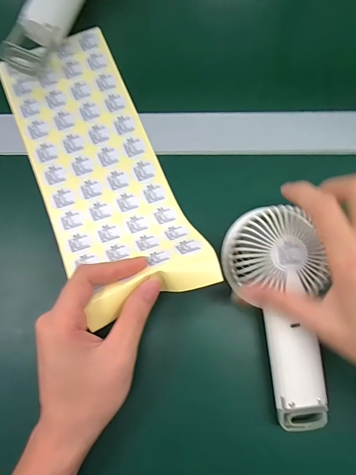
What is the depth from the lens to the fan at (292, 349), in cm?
26.7
